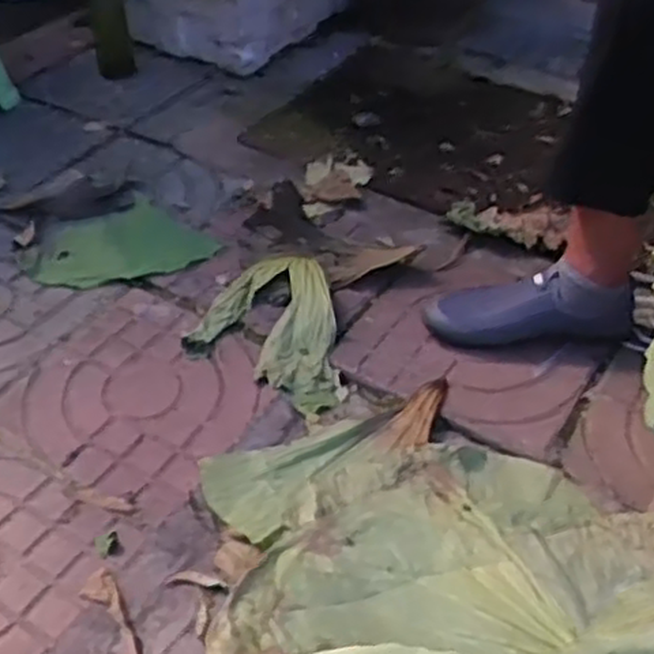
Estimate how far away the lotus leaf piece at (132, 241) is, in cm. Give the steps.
Opposite edges: (21, 261), (220, 246)
Physical size ≈ 30.0 cm
Size in the image = √((220 - 21)² + (261 - 246)²) = 200 px
Focal length ≈ 860 px
Depth = focal length · physical size / size in the image = 860 · 30.0 / 200 = 129.0 cm
